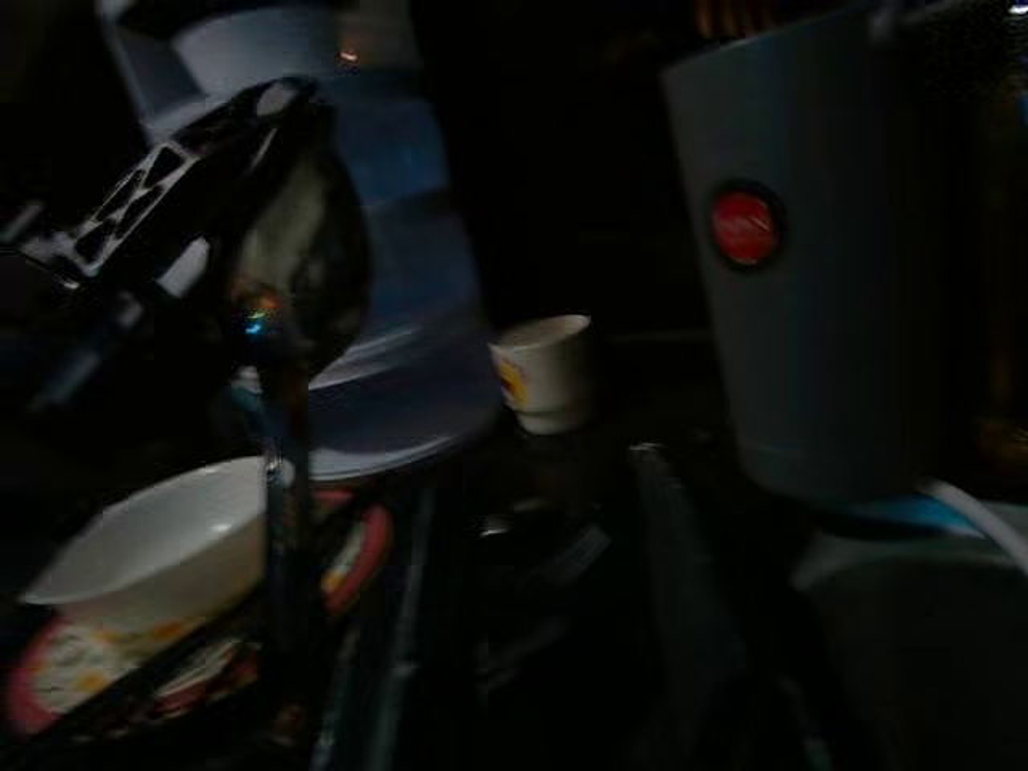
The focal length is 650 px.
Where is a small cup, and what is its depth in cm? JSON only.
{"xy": [548, 373], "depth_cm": 51.9}
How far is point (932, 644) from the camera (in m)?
0.33
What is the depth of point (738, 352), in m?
0.36
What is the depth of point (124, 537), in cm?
41.1
